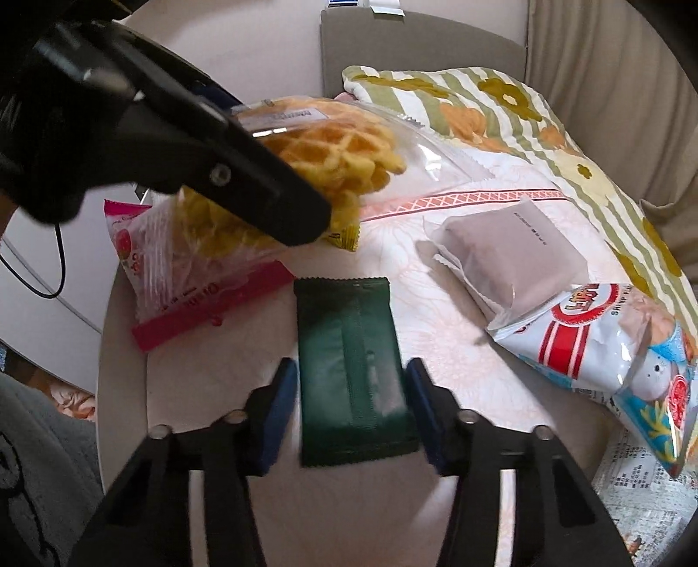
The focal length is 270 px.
Which one is farther, camera-wise: point x=497, y=208 or point x=308, y=466?
1. point x=497, y=208 2. point x=308, y=466
1.
Check: point x=213, y=417 nearer than 6 cm to camera?
1. Yes 2. No
2.
How far does point x=440, y=462 lie from the point of view of this shot?
1. 40.5 cm 2. 22.0 cm 3. 11.9 cm 4. 6.5 cm
4.
How far would I have to move to get from point x=213, y=417 to point x=497, y=208 in a straight line?
1. 37.3 cm 2. 23.1 cm
2.
